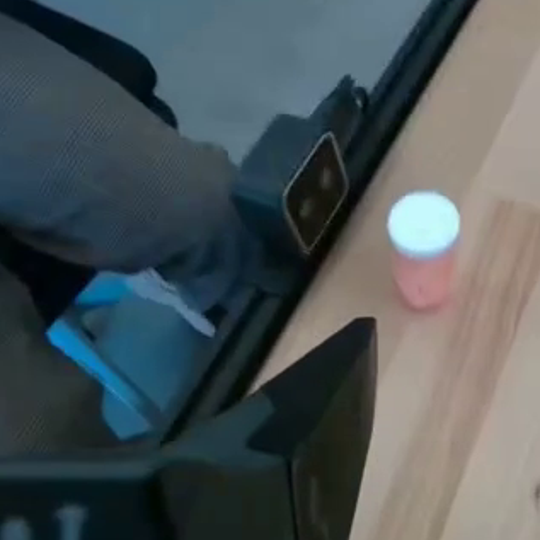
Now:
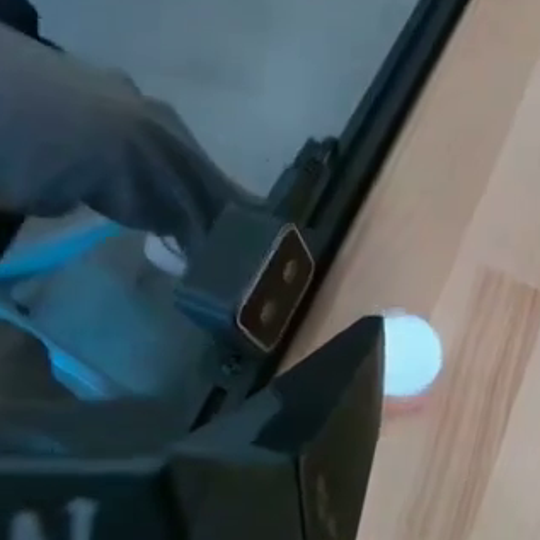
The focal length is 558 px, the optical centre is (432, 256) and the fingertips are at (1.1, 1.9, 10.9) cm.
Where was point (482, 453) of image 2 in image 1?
[493, 360]
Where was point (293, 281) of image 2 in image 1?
[329, 189]
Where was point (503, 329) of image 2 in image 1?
[514, 248]
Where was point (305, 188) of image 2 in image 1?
[343, 114]
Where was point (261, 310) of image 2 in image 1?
[301, 205]
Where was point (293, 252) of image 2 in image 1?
[330, 162]
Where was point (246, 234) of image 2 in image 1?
[291, 137]
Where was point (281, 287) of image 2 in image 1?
[319, 190]
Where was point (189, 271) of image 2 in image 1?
[243, 165]
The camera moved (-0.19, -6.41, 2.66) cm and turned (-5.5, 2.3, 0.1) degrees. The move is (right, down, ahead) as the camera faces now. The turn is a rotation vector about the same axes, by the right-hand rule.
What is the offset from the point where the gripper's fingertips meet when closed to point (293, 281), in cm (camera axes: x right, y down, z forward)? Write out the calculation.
In image 1: (329, 189)
Lens distortion: small
Without the rotation = (329, 189) rotated by (5.5, -2.3, -0.1) degrees = (304, 133)
Disparity in y = 133 − 281 = -148 px
Pixels from centre = 133 − 256 = -123 px
Depth = (focal length × move down − pixels from centre × move ahead) / disparity = (558 × (-6.41) − (-123) × 2.66) / (-148) = (-3576.78 − (-327.18)) / (-148) = -3249.6 / (-148) = 22.0 cm
Right of the camera = (x − centre x) × depth / focal length = (293 − 432) × 22.0 / 558 = -5.5 cm
Down from the camera = (y − centre y) × depth / focal length = (281 − 256) × 22.0 / 558 = 1.0 cm
From the fingertips = (right, down, depth) − fingertips = (-5.5, 1.0, 22.0) − (1.1, 1.9, 10.9) = (-6.6, -0.9, 11.1) cm
Between the fingers? no
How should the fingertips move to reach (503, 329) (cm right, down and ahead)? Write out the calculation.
In image 1: (514, 248)
Lens distortion: small
Without the rotation = (514, 248) rotated by (5.5, -2.3, -0.1) degrees = (492, 194)
Disparity in y = 194 − 329 = -135 px
Pixels from centre = 194 − 256 = -62 px
Depth = (focal length × move down − pixels from centre × move ahead) / disparity = (558 × (-6.41) − (-62) × 2.66) / (-135) = (-3576.78 − (-164.92)) / (-135) = -3411.86 / (-135) = 25.3 cm
Right of the camera = (x − centre x) × depth / focal length = (503 − 432) × 25.3 / 558 = 3.2 cm
Down from the camera = (y − centre y) × depth / focal length = (329 − 256) × 25.3 / 558 = 3.3 cm
From the fingertips = (right, down, depth) − fingertips = (3.2, 3.3, 25.3) − (1.1, 1.9, 10.9) = (2.1, 1.4, 14.4) cm
Between the fingers? no
